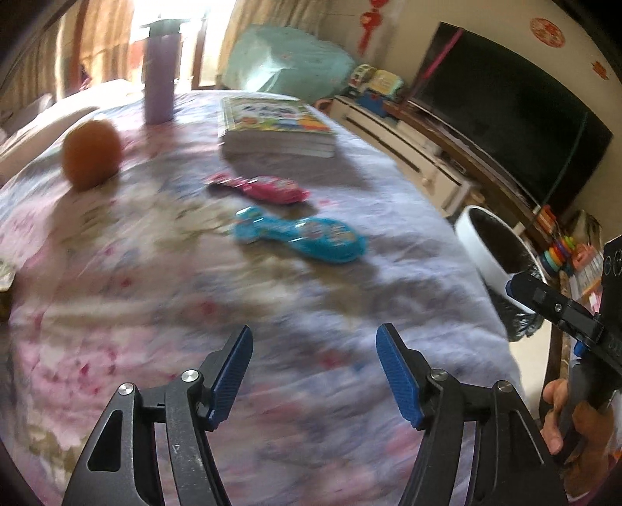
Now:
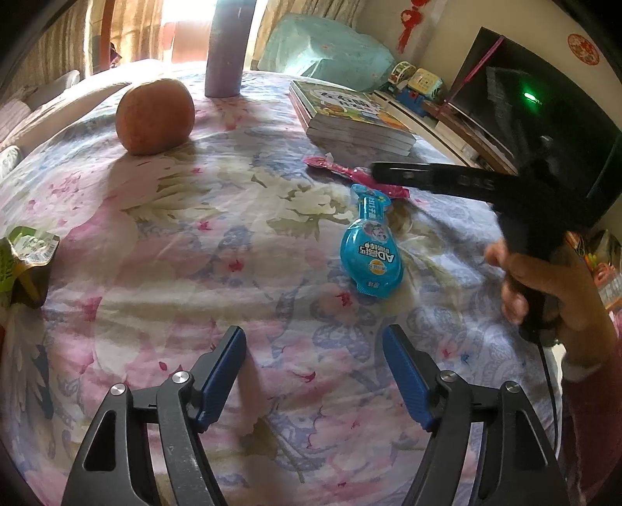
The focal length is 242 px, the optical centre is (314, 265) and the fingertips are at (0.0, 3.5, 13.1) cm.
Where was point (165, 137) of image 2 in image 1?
[96, 174]
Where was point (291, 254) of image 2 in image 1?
[167, 270]
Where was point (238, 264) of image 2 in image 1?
[127, 281]
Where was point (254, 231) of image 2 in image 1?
[142, 252]
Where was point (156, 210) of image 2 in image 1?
[80, 240]
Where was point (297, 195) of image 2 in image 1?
[185, 215]
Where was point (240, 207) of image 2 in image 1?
[137, 232]
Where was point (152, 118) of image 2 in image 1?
[84, 158]
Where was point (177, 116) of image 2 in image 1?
[104, 155]
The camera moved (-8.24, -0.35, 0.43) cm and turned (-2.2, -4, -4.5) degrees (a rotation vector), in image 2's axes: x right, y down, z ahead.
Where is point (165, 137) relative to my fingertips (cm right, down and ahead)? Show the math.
Same point in image 1: (96, 174)
Lens distortion: too large to triangulate
Depth by eye ≈ 18.3 cm
Right of the camera ≈ -14.8 cm
Down from the camera ≈ -12.7 cm
Offset = (right, down, depth) − fingertips = (-14.8, -12.7, 18.3) − (0.0, 3.5, 13.1) = (-14.8, -16.2, 5.2) cm
Would closing now pinch that exact spot? no
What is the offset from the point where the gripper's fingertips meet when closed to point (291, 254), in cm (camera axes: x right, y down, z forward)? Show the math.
Same point in image 1: (167, 270)
Lens distortion: too large to triangulate
Depth by eye ≈ 16.3 cm
Right of the camera = (x − centre x) × depth / focal length = (291 − 314) × 16.3 / 242 = -1.5 cm
Down from the camera = (y − centre y) × depth / focal length = (254 − 265) × 16.3 / 242 = -0.7 cm
Offset = (right, down, depth) − fingertips = (-1.5, -0.7, 16.3) − (0.0, 3.5, 13.1) = (-1.5, -4.2, 3.2) cm
Would closing now pinch that exact spot? no
